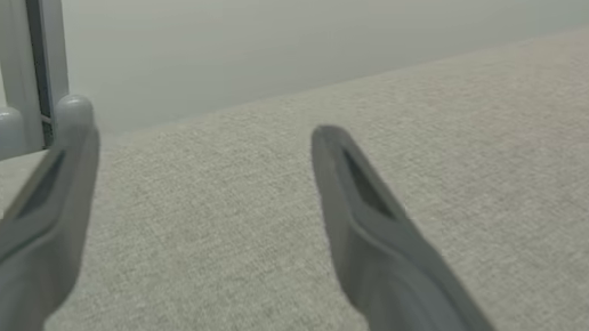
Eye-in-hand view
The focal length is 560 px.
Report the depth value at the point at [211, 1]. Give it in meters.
about 0.57 m
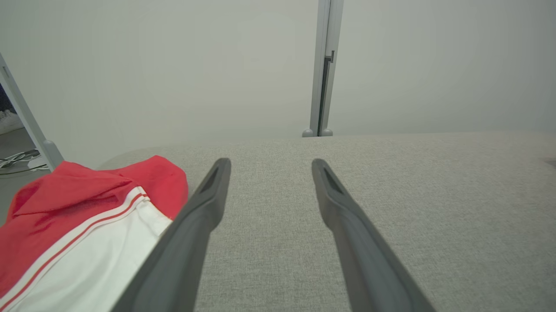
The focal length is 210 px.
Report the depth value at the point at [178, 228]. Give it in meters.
about 0.07 m
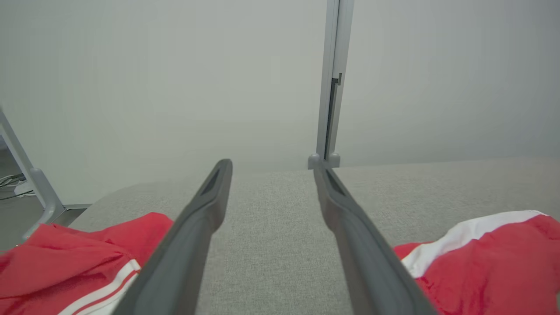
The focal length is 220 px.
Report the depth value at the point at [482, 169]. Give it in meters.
about 0.41 m
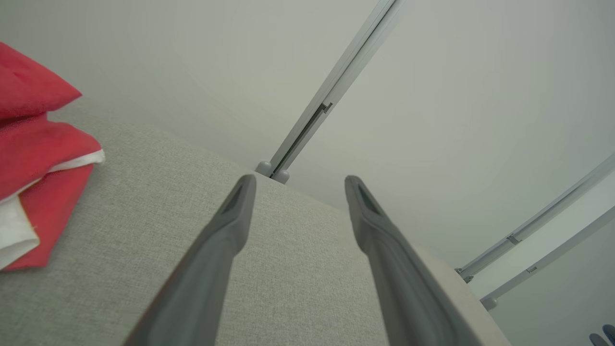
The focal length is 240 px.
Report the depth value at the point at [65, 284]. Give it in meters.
about 0.16 m
